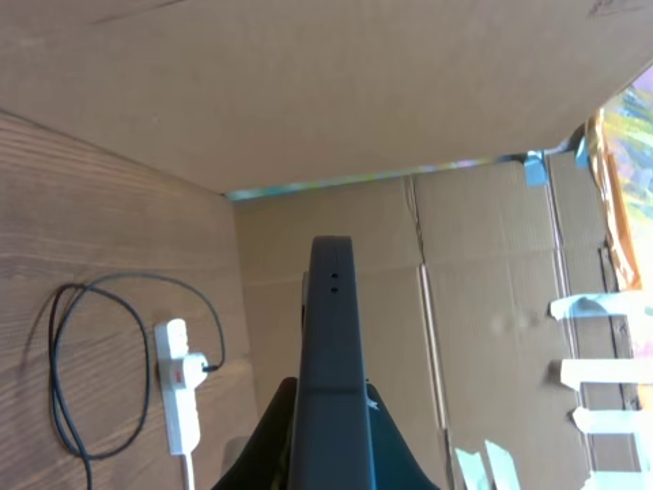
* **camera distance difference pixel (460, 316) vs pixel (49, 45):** 62.6 centimetres.
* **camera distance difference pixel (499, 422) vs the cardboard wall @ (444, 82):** 43.6 centimetres.
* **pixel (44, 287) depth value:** 49.0 centimetres.
